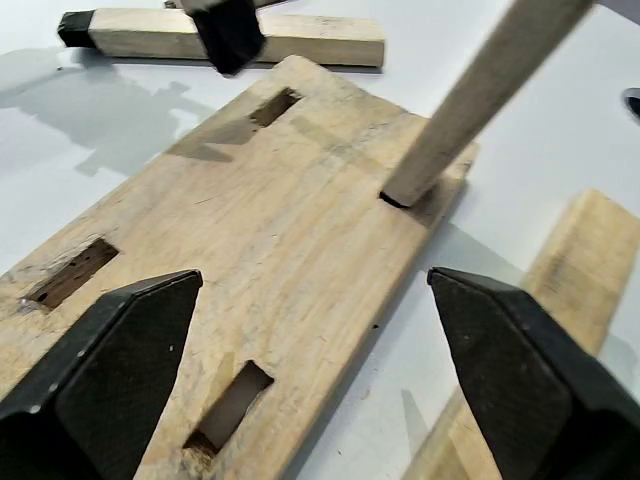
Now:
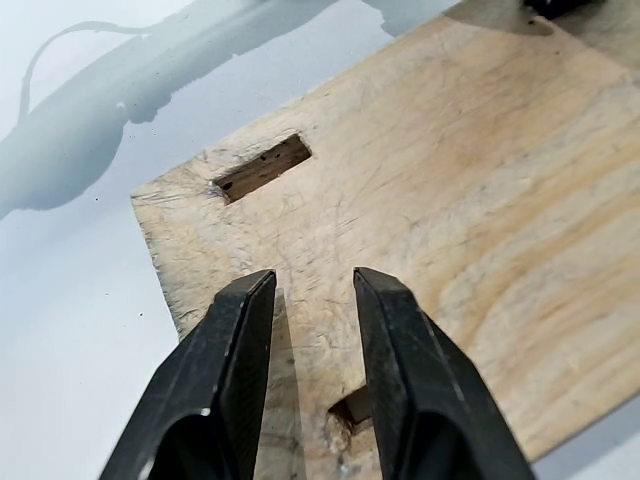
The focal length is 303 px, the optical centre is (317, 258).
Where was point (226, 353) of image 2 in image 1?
on the gripper
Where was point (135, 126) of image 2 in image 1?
out of view
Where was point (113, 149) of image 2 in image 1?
out of view
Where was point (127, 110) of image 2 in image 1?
out of view
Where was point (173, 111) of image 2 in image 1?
out of view
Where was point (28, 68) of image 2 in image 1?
out of view
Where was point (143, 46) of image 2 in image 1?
out of view
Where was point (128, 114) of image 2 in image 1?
out of view
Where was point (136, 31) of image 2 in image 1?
out of view
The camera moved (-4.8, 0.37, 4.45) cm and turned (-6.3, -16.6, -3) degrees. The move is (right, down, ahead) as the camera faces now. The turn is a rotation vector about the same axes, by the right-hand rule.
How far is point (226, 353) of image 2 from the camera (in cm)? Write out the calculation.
In image 1: it moves with the camera, so can't triangulate
Estimated depth ~ 6.2 cm
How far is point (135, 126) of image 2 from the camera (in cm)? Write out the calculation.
In image 1: out of view, so can't triangulate
Estimated depth ~ 18.6 cm
